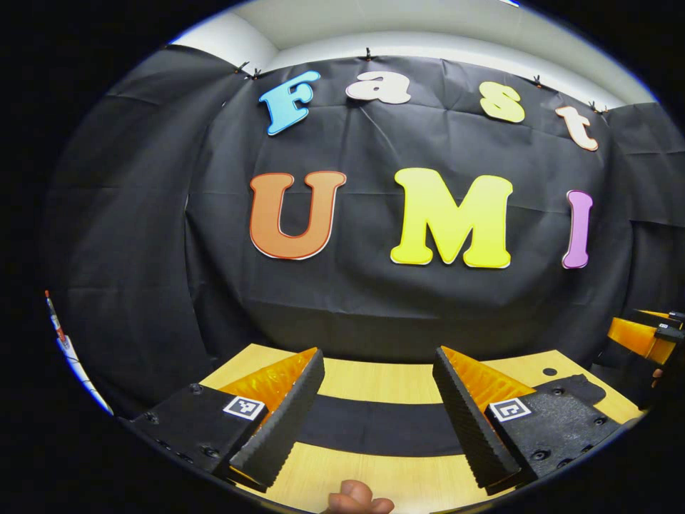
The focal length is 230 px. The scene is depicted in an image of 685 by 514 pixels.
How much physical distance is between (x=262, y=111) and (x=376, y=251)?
59.8 cm

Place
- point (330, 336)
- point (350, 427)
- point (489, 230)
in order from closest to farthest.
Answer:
point (350, 427)
point (489, 230)
point (330, 336)

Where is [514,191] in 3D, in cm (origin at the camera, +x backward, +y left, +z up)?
(-41.5, -40.7, 18.8)

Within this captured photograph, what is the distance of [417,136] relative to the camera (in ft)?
1.51

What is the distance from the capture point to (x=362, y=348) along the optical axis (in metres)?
0.52

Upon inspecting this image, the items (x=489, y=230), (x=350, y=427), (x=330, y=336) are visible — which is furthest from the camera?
(x=330, y=336)

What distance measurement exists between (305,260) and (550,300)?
66.4cm

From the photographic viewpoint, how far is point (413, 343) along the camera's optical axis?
1.647ft

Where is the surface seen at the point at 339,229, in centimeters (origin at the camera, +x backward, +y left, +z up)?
(-50.0, 0.8, 6.8)

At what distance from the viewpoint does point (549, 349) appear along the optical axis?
1.413 feet

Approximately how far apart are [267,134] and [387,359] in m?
0.76

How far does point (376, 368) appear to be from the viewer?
44.5 centimetres

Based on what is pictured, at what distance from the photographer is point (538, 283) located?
1.370 ft

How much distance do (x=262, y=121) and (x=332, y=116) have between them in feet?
0.71

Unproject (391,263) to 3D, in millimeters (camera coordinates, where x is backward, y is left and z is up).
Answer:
(-483, -105, -17)

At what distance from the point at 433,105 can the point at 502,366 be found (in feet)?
2.56

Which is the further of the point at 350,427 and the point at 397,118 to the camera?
the point at 397,118

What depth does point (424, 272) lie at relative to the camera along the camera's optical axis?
473mm

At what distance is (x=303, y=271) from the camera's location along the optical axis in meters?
0.52

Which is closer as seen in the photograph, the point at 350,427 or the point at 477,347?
the point at 350,427

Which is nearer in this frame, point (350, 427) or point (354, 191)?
point (350, 427)

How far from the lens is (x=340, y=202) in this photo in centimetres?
49.8

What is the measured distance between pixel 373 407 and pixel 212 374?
1.055 ft
